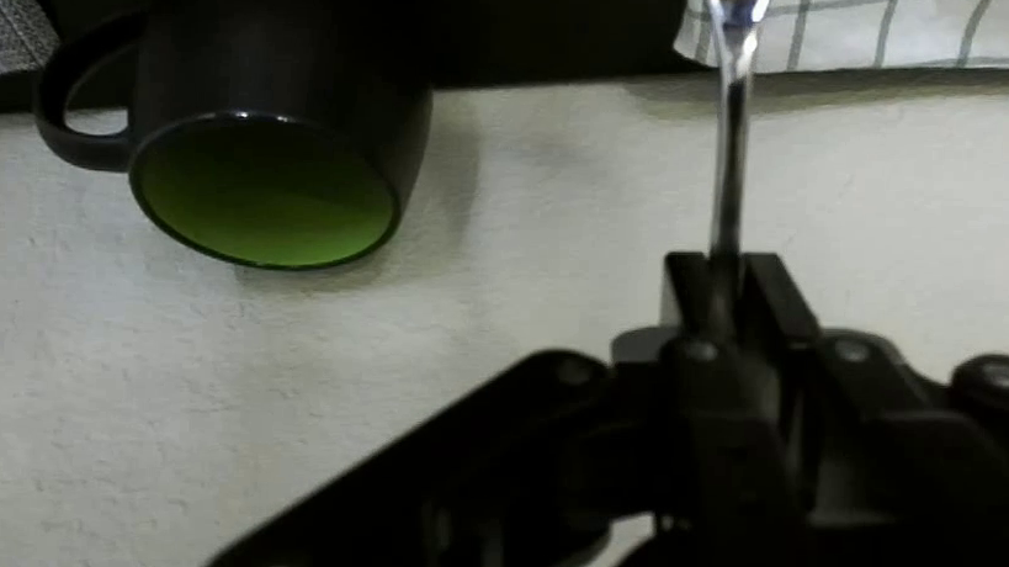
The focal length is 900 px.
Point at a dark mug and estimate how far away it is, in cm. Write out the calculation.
Position in the image: (267, 147)
Opposite edges: (140, 13), (406, 201)
Size in pixels = sqrt((406 - 140)^2 + (201 - 13)^2) = 326 px
Real size ≈ 11.2 cm
Distance from the camera = focal length * real size / size in pixels = 900 * 11.2 / 326 = 30.9 cm
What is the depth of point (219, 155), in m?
0.29
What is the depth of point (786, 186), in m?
0.39
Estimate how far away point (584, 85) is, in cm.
42.7
